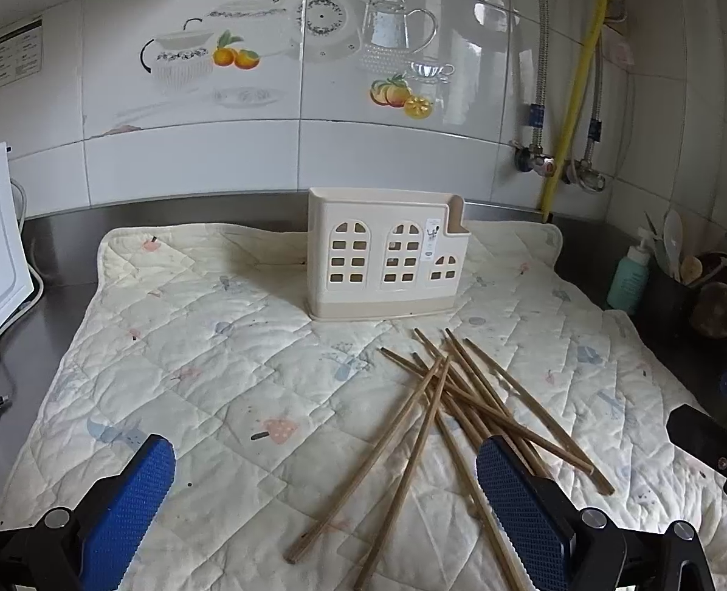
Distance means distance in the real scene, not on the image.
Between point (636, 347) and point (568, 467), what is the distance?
0.305 meters

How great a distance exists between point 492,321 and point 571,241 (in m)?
0.363

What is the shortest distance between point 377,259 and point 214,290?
21.9 centimetres

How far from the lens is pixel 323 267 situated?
1.324 feet

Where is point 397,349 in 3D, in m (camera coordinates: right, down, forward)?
(0.036, 0.056, 0.389)

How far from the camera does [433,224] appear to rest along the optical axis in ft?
1.346

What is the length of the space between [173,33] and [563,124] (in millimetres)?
657

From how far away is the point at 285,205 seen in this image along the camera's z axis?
0.524 metres

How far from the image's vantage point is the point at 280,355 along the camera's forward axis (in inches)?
14.12

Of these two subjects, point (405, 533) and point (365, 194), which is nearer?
point (405, 533)

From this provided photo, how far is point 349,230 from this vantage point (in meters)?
0.388

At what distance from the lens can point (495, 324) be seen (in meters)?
0.462

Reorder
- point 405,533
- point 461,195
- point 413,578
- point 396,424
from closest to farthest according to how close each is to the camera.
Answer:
point 413,578
point 405,533
point 396,424
point 461,195

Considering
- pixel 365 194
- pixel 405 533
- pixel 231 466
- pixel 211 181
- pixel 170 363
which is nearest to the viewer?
pixel 405 533

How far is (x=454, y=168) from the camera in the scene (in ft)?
1.907

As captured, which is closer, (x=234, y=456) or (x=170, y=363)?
(x=234, y=456)

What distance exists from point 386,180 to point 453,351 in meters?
0.300

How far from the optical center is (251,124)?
477 mm

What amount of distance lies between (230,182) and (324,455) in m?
0.414

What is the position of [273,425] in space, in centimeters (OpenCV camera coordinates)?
(-7.0, 10.2, 27.7)

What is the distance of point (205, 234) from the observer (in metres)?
0.496

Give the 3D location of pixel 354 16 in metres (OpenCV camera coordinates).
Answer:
(-0.001, -0.408, 0.433)

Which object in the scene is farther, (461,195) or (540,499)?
(461,195)
